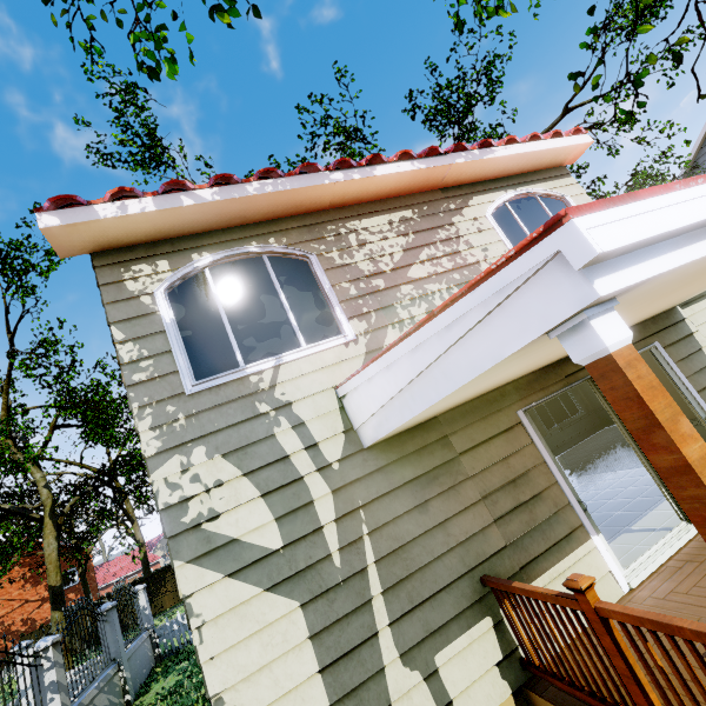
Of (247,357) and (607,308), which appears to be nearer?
(607,308)

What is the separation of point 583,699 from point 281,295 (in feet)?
15.1

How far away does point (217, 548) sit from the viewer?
11.1 ft

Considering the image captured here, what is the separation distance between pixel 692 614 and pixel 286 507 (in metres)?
3.74

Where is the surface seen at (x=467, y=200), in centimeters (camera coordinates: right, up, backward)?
(186, 249, -613)

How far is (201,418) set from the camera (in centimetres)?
379

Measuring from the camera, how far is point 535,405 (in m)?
4.95

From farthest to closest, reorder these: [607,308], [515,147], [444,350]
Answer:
[515,147] > [444,350] > [607,308]

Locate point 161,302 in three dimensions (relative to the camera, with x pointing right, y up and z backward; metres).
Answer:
(-2.15, 0.56, -4.17)

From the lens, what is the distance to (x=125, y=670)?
376 inches

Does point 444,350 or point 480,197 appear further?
point 480,197

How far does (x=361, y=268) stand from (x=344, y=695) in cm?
441

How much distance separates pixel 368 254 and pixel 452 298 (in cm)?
336

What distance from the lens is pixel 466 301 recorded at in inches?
75.5

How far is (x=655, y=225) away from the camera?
1.43 m

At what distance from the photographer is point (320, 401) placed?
4168 mm

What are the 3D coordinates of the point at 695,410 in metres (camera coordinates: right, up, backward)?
(4.87, -0.81, -5.49)

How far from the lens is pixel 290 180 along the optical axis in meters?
4.73

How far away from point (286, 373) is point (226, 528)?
63.9 inches

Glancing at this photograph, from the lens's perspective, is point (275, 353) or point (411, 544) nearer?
point (411, 544)

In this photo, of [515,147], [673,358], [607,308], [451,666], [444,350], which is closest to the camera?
[607,308]

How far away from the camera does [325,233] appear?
5129 mm

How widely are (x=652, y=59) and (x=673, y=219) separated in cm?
413
